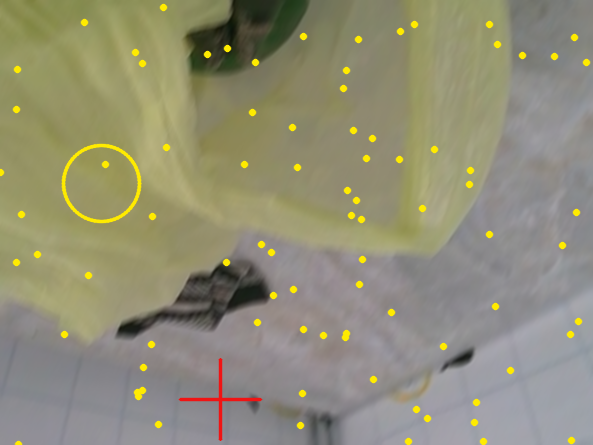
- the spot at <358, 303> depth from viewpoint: 22.1 inches
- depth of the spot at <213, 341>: 23.8 inches
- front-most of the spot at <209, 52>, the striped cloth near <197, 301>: the spot at <209, 52>
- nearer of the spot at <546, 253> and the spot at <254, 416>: the spot at <546, 253>
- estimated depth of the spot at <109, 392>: 27.2 inches
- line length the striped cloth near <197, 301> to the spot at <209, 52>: 17.1 inches
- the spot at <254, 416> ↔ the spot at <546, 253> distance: 18.2 inches
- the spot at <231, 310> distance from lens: 21.2 inches
